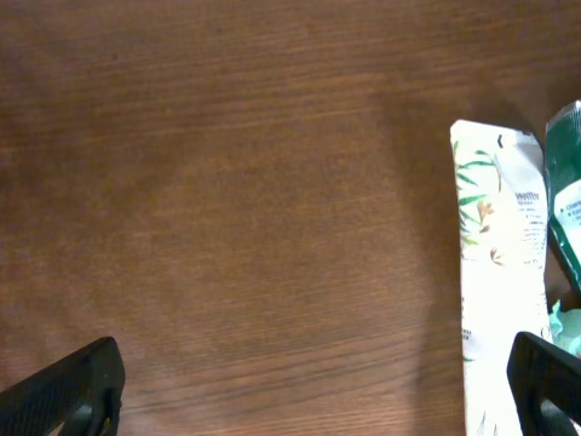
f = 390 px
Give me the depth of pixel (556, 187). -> I'd estimate 21.4cm.
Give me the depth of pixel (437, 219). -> I'd estimate 23.1cm.
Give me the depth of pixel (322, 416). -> I'd estimate 23.1cm.
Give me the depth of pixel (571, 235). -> I'd estimate 21.4cm.
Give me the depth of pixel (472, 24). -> I'd estimate 23.5cm.
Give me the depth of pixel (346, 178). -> I'd estimate 23.7cm.
